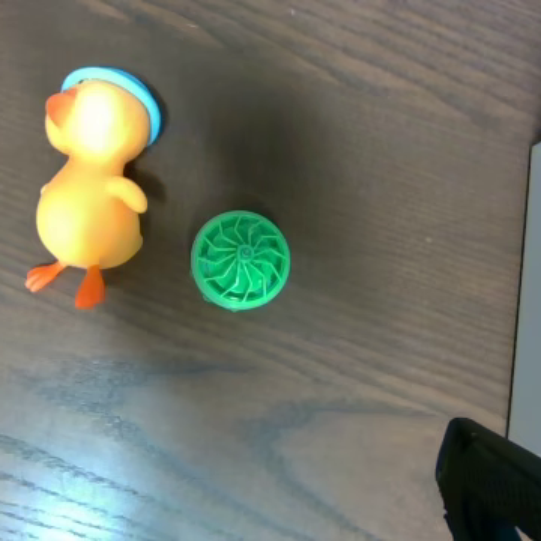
If a waterline drawn on the image rose steadily from its bottom edge, which of the duck or the green toy would it reach first?

the green toy

Someone named the side of the duck that the green toy is on and got it right. Which side did they name, left or right?

right

If the gripper moved a little to the right in this view, would it get closer to the duck?

no

